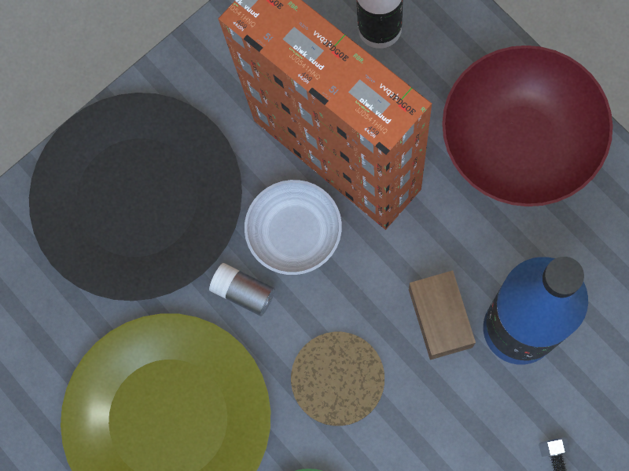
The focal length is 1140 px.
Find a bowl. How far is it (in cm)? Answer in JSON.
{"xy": [527, 125], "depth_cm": 122.6}
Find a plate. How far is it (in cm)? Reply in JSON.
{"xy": [135, 196], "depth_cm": 123.5}
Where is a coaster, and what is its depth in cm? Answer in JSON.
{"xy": [337, 378], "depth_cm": 117.9}
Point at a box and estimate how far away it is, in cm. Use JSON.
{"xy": [330, 103], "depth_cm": 95.2}
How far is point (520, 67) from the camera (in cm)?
121.9
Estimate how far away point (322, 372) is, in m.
1.18
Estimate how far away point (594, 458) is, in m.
1.15
